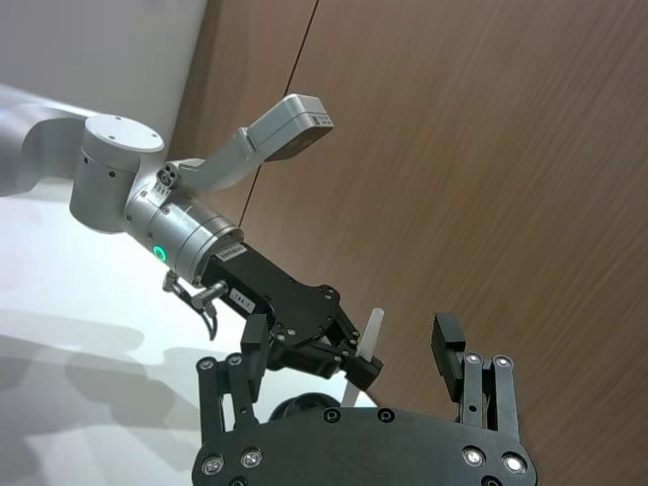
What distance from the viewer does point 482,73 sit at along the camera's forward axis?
16.50 inches

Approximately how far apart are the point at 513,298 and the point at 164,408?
1.222 ft

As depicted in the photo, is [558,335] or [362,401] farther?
[362,401]

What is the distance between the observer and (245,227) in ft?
2.408

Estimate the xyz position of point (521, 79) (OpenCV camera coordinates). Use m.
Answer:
(0.195, -0.162, 0.391)

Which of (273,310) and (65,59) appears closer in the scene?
(273,310)

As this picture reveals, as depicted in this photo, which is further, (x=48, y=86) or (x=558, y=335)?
(x=48, y=86)

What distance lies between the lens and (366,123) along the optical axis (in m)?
0.532

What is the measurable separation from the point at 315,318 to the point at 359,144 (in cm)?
32.7

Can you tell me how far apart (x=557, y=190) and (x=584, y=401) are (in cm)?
19.6

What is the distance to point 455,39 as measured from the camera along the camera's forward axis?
0.440 m

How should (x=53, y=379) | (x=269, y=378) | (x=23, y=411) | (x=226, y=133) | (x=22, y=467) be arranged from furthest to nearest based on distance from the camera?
(x=226, y=133), (x=269, y=378), (x=53, y=379), (x=23, y=411), (x=22, y=467)

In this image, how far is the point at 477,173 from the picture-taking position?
1.402 feet

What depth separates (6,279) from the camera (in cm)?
45.7

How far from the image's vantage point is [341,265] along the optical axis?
1.870 ft

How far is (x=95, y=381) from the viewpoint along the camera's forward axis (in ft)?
1.296

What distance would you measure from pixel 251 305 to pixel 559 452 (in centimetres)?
33.4

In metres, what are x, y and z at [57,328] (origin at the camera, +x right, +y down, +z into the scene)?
(-0.293, 0.094, 0.429)

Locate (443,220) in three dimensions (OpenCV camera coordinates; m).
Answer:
(0.136, -0.026, 0.457)

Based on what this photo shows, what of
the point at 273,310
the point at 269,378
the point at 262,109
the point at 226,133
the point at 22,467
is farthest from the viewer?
the point at 226,133

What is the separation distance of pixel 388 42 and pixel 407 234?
246 millimetres

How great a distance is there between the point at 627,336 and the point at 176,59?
0.896 m

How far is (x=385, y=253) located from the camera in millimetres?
516
